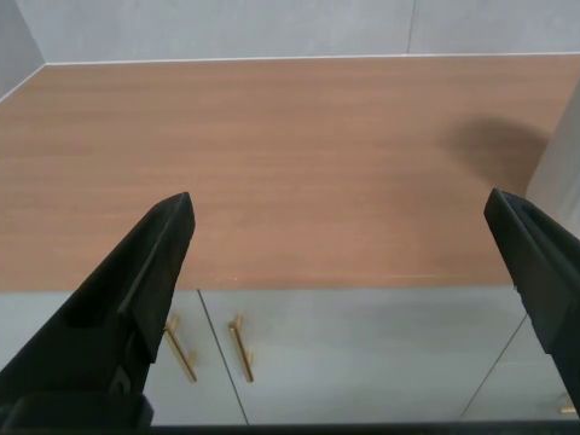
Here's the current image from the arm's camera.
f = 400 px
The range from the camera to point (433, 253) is 41.9 centimetres.
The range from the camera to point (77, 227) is 48.5 centimetres.
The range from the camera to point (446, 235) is 43.8 centimetres.
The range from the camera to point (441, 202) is 48.0 centimetres.
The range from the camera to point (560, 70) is 76.7 centimetres.
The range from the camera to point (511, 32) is 79.5 centimetres.
